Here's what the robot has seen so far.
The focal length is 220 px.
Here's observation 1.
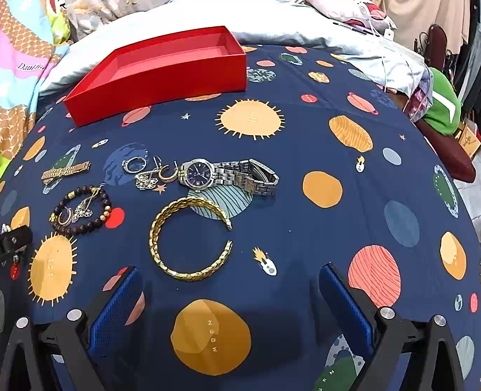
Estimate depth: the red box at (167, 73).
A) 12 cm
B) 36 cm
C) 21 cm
C
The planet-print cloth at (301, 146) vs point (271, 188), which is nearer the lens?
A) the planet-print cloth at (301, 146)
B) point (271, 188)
B
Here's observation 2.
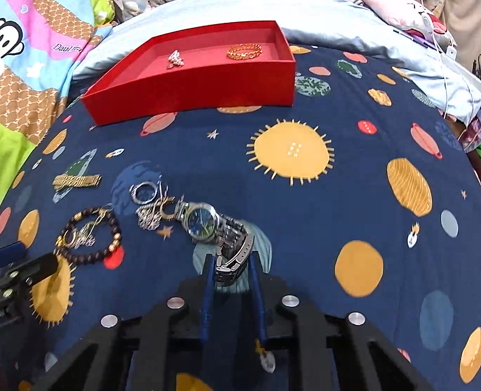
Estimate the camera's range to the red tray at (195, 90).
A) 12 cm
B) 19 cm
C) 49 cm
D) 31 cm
B
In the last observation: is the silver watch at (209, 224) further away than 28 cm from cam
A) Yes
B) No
B
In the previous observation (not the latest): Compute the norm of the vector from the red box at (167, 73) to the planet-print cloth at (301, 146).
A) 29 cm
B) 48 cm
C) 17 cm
C
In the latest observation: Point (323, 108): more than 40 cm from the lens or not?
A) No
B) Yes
A
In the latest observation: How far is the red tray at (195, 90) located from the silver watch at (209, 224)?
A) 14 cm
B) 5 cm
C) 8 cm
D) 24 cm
A
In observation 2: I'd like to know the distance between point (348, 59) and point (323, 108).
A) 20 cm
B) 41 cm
A
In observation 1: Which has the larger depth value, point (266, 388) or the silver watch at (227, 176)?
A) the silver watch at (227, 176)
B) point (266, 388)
A
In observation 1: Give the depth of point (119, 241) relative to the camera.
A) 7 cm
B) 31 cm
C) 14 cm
C
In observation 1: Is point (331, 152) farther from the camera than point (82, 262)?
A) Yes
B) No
A
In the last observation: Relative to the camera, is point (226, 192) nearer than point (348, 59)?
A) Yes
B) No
A
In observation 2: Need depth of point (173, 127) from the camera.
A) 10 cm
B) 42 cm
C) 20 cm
C
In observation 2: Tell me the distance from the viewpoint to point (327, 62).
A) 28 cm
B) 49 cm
A
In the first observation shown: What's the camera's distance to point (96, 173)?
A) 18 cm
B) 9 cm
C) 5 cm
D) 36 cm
A
